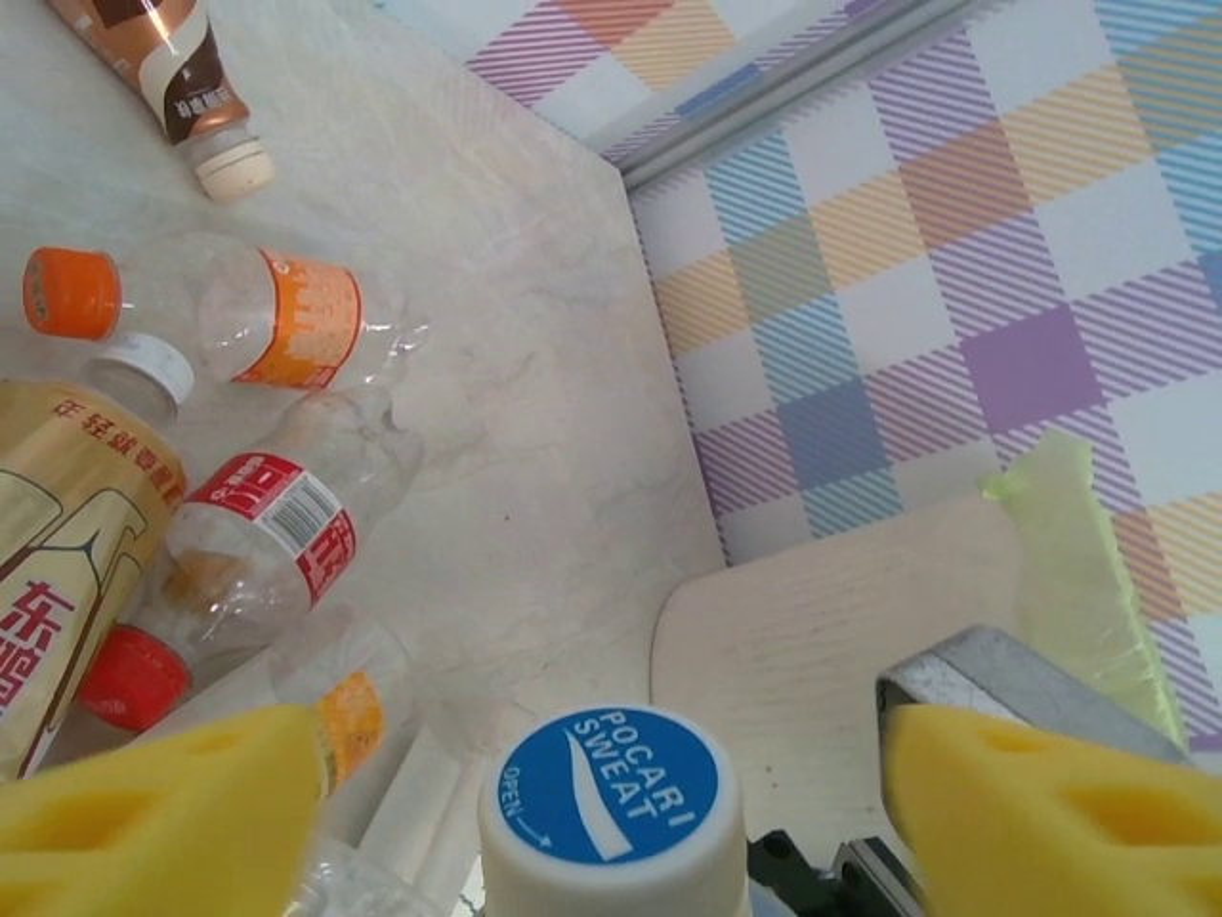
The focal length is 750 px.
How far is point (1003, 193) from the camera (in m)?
0.639
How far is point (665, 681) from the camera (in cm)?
53.4
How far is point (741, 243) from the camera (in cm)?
76.5
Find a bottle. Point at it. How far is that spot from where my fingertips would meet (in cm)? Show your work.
Where the fingertips would meet: at (606, 744), depth: about 9.3 cm
Bottle: at (273, 526), depth: about 26.0 cm
Forward = object depth - fingertip depth = 26.0 - 9.3 = 16.7 cm
Right of the fingertips: about -11.4 cm
Down from the fingertips: about -1.2 cm
Total distance = sqrt(forward^2 + right^2 + down^2) = sqrt(16.7^2 + (-11.4)^2 + (-1.2)^2) = 20.3 cm
